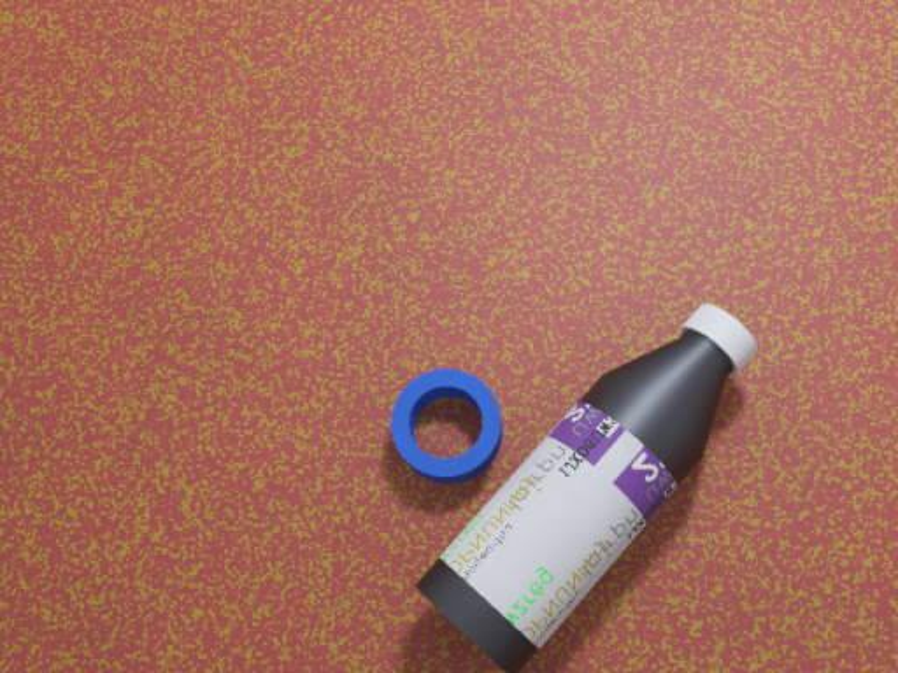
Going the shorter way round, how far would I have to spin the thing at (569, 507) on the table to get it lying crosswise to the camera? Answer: 48°.
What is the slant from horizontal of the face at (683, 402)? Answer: 29°.
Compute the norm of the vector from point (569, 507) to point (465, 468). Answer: 2in.
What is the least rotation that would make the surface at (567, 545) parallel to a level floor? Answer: 23°.
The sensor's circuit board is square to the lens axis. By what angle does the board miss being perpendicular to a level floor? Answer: 72°.
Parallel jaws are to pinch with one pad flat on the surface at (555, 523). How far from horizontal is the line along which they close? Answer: 87°.
